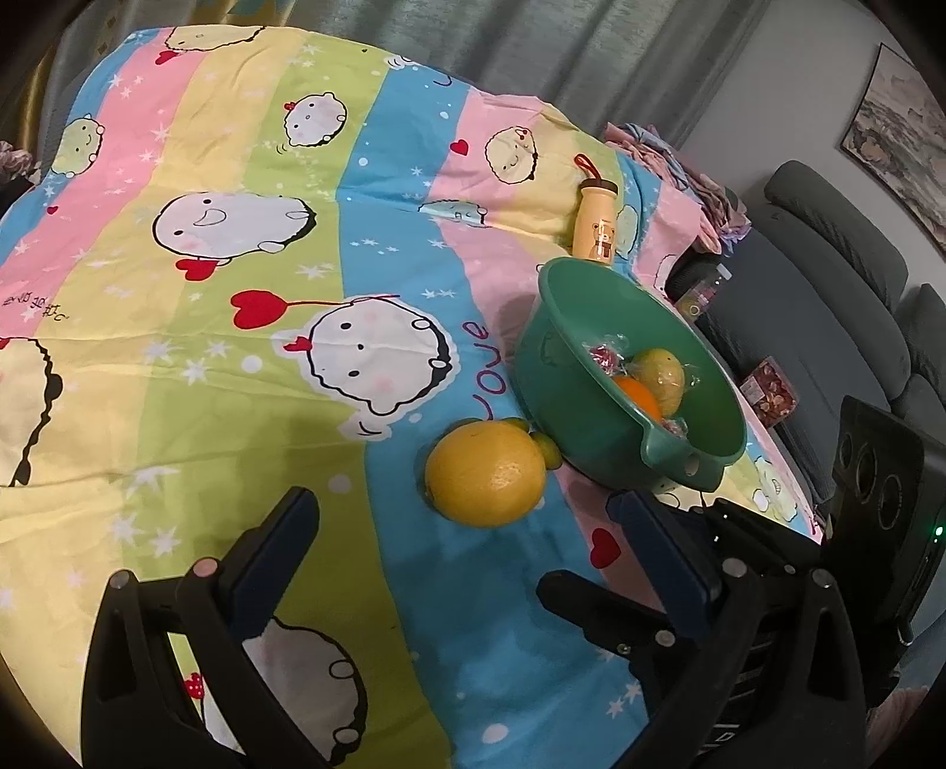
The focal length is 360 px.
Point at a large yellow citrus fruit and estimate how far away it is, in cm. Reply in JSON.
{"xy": [484, 474], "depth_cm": 15.2}
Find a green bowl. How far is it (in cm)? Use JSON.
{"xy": [586, 303], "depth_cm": 31.7}
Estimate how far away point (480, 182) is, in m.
0.442
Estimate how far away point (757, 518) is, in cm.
14.5
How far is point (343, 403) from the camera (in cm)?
19.2
